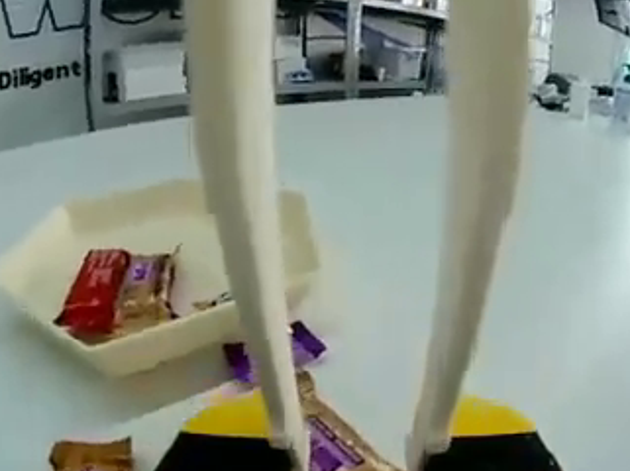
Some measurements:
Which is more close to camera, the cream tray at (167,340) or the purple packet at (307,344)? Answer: The cream tray.
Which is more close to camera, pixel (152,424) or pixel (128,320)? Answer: Pixel (152,424).
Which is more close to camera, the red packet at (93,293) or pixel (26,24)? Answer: The red packet at (93,293).
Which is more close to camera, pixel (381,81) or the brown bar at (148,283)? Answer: The brown bar at (148,283).
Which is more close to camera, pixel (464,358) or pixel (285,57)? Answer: Pixel (464,358).
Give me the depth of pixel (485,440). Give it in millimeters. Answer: Roughly 77 mm.
